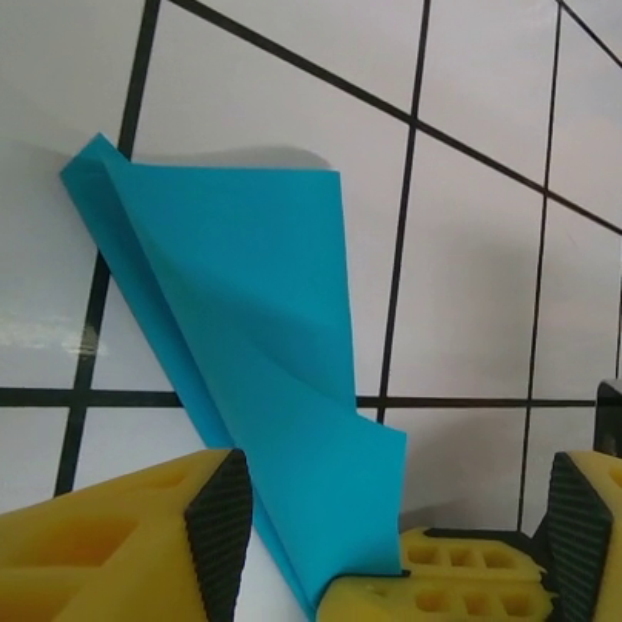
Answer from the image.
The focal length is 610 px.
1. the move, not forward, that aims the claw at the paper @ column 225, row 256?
4.6 cm to the left, then 0.1 cm up.
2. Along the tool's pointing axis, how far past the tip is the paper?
7.5 cm.
